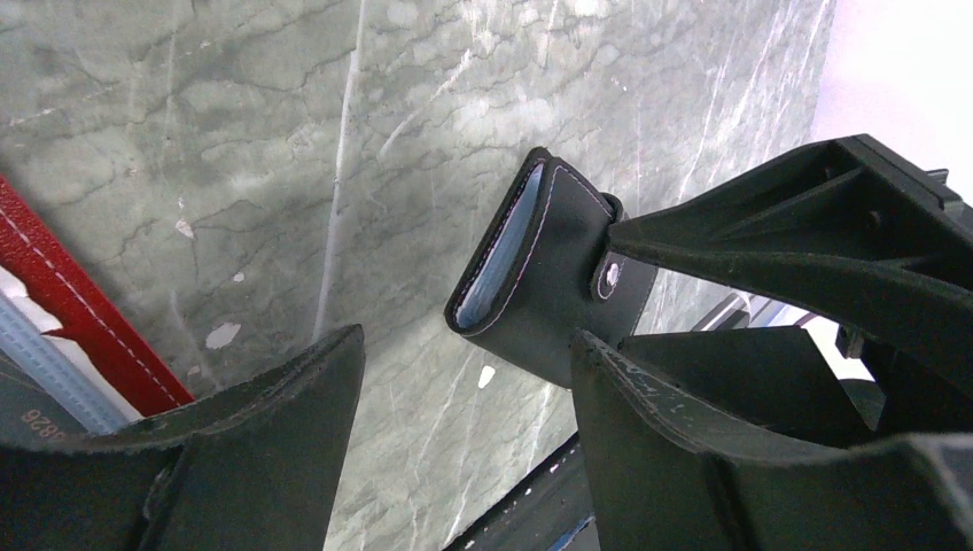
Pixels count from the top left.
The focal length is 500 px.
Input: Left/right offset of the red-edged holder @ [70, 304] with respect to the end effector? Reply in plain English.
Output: Just about 7.4 centimeters left.
